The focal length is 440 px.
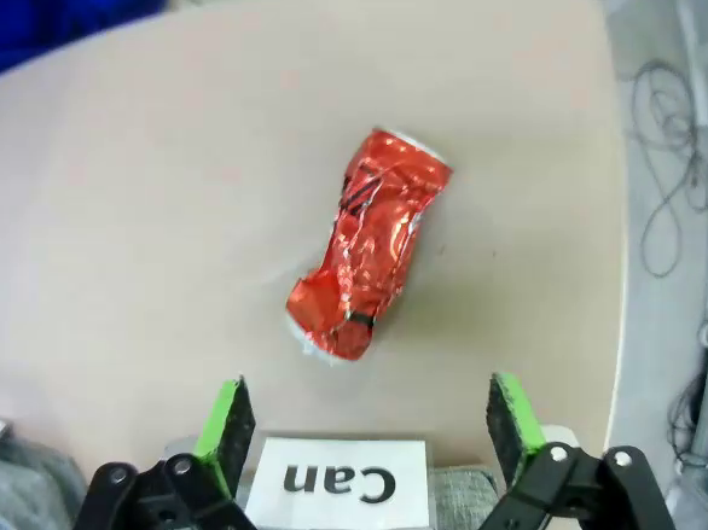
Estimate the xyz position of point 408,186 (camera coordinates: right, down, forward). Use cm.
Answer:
(2.8, -4.0, 21.9)

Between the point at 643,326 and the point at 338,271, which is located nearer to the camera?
the point at 338,271

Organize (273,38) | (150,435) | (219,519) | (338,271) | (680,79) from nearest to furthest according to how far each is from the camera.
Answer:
(219,519), (338,271), (273,38), (150,435), (680,79)

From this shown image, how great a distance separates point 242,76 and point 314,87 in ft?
0.164

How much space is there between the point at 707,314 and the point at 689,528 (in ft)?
2.657

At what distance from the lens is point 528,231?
0.258m

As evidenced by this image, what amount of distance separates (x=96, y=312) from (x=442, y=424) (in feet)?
0.869

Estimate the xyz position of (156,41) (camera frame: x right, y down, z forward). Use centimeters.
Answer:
(-14.2, -16.1, 26.4)

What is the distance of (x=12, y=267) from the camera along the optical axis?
0.960ft

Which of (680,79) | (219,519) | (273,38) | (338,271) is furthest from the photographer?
(680,79)

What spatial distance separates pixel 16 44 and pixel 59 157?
14.5 cm

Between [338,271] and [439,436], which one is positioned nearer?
[338,271]

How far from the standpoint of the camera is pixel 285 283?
0.899ft

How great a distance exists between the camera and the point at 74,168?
0.278 metres

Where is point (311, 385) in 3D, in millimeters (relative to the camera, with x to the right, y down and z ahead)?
(-28, 80, 281)

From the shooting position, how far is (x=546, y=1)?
0.239m

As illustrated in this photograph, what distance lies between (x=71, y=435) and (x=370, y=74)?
37.5 centimetres

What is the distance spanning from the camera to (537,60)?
0.245 meters

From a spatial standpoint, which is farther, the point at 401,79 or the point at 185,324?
the point at 185,324

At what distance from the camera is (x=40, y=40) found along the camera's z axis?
29.0 centimetres

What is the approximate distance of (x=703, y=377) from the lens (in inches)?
42.03

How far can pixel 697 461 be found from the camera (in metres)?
0.994

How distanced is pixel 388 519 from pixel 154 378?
0.192 meters
